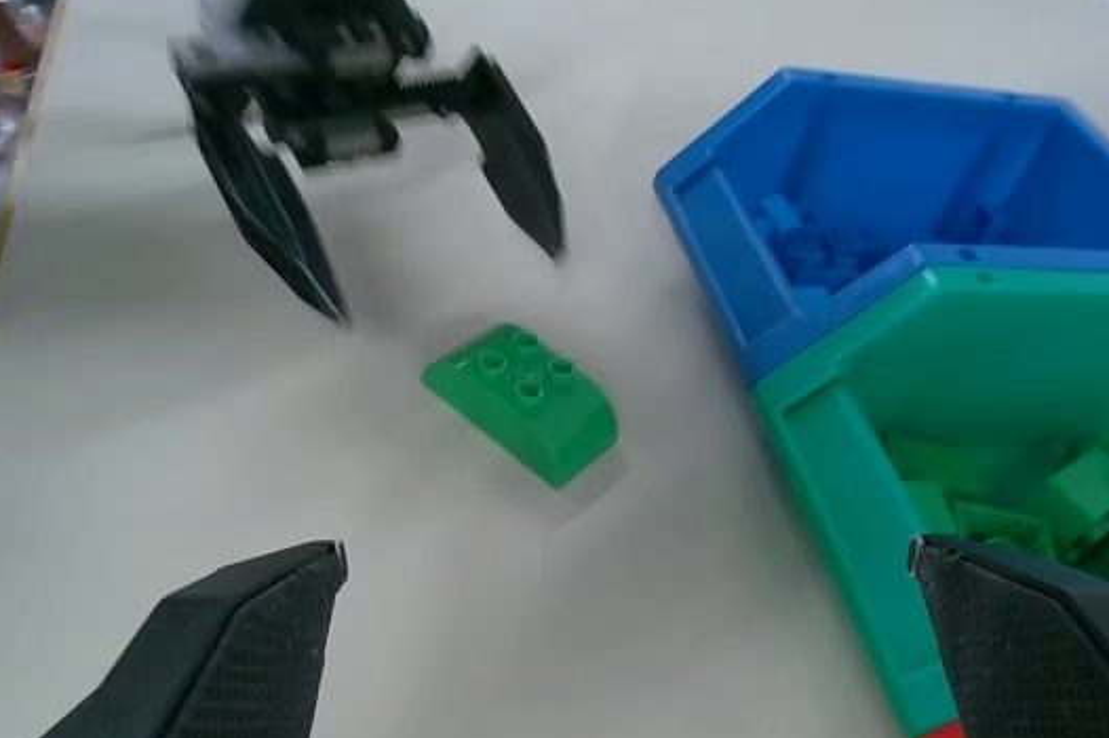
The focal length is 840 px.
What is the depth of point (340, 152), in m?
0.298
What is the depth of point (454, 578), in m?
0.247
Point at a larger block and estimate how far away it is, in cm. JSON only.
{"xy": [838, 186], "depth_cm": 34.2}
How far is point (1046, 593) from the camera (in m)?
0.076
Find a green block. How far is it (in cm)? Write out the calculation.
Pixel: (523, 393)
Edge pixels: (464, 346), (599, 454)
Apparent size = sqrt((599 - 464)^2 + (454 - 346)^2) = 173 px
Actual size ≈ 5.6 cm
Distance from the camera = focal length * actual size / apparent size = 840 * 5.6 / 173 = 27.2 cm
